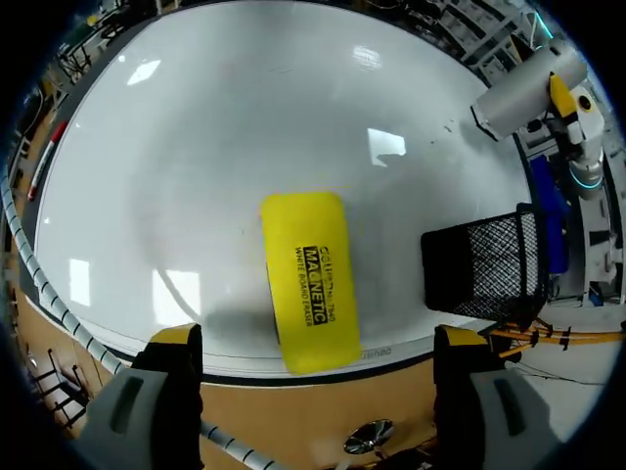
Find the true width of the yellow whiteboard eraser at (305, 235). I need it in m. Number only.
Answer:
0.048
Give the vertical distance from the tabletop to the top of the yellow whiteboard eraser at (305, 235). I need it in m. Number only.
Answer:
0.027
